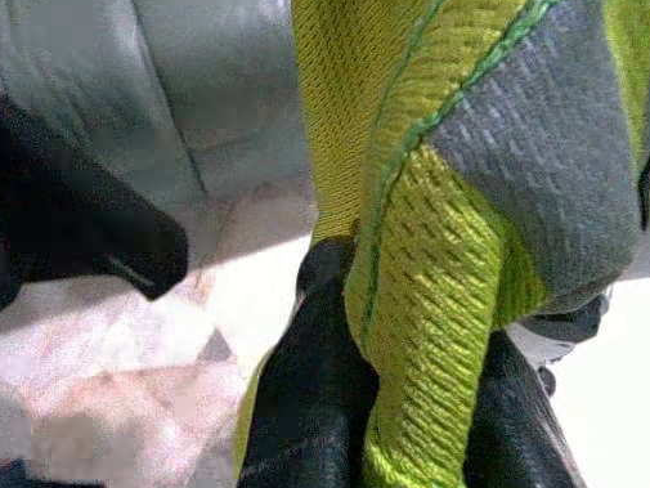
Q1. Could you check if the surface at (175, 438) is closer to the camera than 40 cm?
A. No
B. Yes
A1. A

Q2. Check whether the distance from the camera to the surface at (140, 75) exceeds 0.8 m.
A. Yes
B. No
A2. B

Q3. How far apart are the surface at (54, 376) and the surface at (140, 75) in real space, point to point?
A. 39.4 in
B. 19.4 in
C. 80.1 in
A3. B

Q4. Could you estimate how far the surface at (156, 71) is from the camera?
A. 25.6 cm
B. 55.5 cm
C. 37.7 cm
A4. B

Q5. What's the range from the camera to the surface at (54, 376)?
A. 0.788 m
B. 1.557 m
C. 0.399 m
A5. A

